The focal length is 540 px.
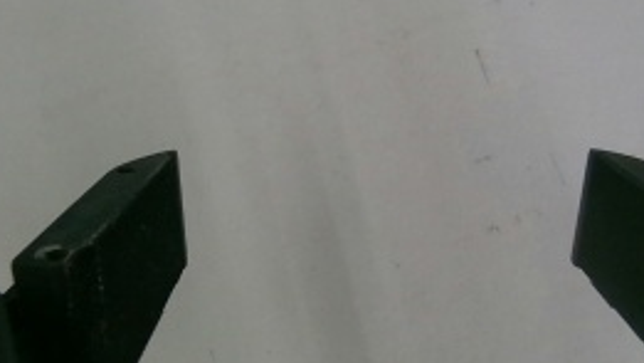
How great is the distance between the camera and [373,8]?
22.0 centimetres

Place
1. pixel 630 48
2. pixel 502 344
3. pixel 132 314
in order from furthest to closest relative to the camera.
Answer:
pixel 630 48
pixel 502 344
pixel 132 314

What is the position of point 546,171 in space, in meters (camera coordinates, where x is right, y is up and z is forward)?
(0.089, 0.004, 0.212)

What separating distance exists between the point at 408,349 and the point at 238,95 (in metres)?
0.116

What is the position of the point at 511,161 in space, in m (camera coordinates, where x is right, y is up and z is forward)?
(0.076, 0.008, 0.212)

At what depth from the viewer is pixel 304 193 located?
207 millimetres

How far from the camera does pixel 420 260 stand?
20.4 cm

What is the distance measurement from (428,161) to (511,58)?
58mm

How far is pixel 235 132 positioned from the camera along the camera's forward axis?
21.0 cm

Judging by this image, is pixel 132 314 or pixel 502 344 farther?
pixel 502 344

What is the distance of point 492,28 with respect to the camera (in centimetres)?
22.1

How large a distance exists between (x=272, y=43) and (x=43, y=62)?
91 mm

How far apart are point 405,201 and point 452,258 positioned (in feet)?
0.091

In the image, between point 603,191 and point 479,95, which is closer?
point 603,191

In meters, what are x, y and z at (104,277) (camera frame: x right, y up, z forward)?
(-0.029, -0.013, 0.073)

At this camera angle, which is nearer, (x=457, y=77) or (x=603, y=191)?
(x=603, y=191)

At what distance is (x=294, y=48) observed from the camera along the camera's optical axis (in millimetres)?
216

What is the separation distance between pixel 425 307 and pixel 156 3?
0.527 feet

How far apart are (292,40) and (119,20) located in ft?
0.231

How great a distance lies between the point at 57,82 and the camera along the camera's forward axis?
21.0cm

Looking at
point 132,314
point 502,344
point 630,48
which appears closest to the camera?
point 132,314

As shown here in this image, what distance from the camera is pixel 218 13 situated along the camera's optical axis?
0.217 metres

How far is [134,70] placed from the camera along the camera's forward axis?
212mm
